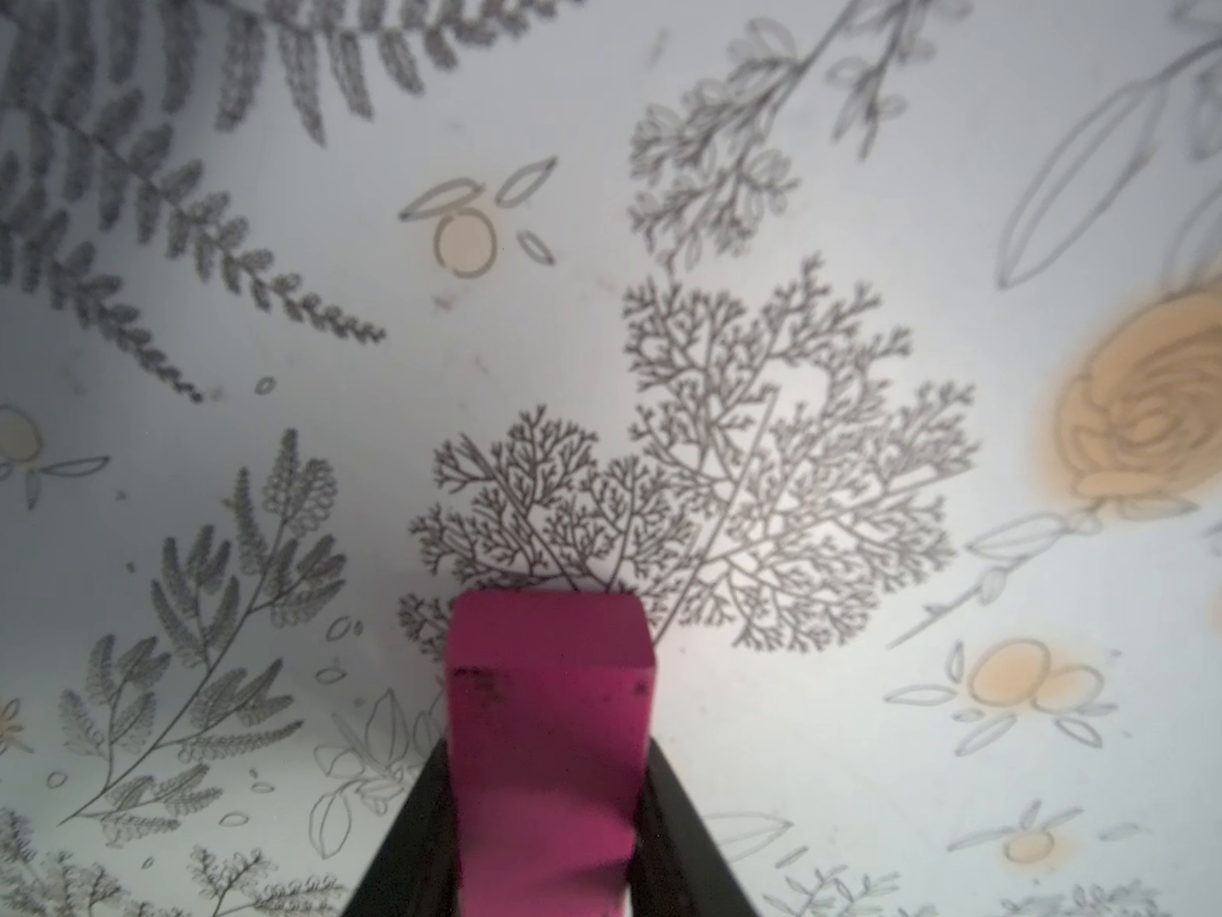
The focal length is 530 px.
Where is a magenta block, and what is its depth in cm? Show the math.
Pixel: (549, 671)
Edges: (449, 761), (647, 761)
Apparent size = 647 - 449 = 198 px
True size ≈ 2.9 cm
Distance = focal length · true size / apparent size = 530 · 2.9 / 198 = 7.8 cm
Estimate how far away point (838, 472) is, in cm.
7.1
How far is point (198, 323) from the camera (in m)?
0.069
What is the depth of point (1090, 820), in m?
0.093
